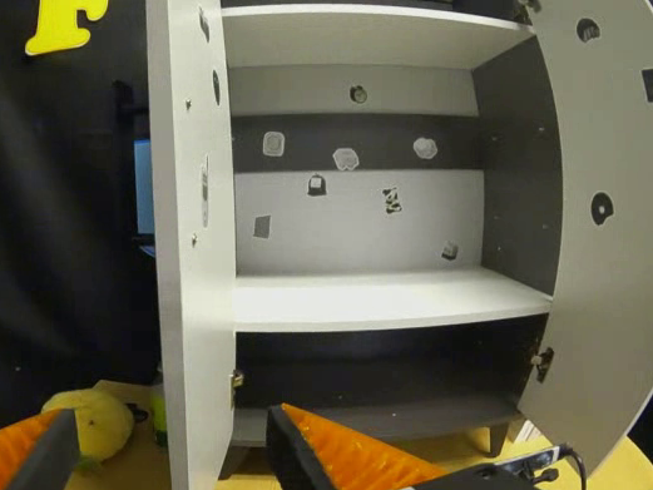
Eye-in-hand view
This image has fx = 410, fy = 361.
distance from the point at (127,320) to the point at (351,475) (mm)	879
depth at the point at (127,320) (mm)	836
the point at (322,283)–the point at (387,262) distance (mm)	171
